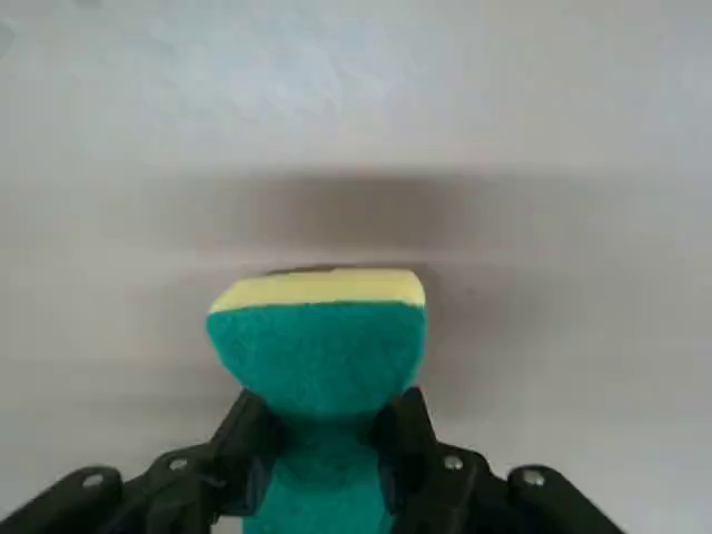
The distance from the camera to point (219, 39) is 0.147 m.
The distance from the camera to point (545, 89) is 0.154 m.
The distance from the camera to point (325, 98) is 0.153 m.
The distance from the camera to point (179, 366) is 0.181 m.
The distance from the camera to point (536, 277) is 0.173 m.
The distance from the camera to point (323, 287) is 0.143 m.
